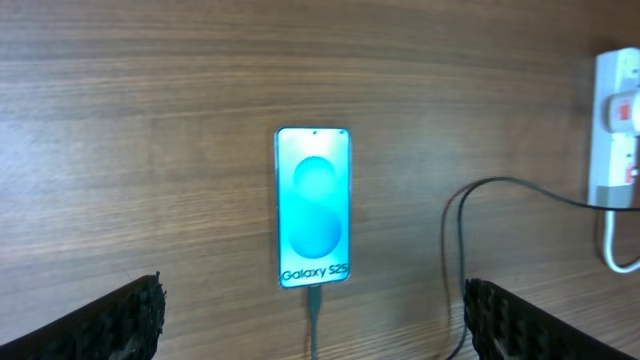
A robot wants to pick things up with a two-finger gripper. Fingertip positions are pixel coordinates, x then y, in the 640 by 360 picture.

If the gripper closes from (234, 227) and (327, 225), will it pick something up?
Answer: No

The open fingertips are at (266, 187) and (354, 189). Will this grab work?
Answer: Yes

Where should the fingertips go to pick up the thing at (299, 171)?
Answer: [[266, 196], [355, 187]]

